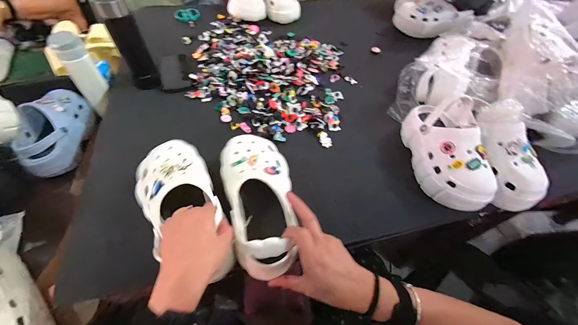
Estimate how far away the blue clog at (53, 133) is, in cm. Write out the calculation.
Edge pixels: (52, 90), (52, 177)
Real size ≈ 22.5 cm
Size in pixels = 177 − 90 = 87 px
Focal length ≈ 250 px
Distance from the camera = focal length × real size ÷ size in pixels = 250 × 22.5 ÷ 87 = 64.7 cm
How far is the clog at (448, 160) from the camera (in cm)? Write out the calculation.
Edge pixels: (441, 101), (474, 211)
Real size ≈ 23.2 cm
Size in pixels = √((474 − 441)² + (211 − 101)²) = 115 px
Distance from the camera = focal length × real size ÷ size in pixels = 250 × 23.2 ÷ 115 = 50.4 cm
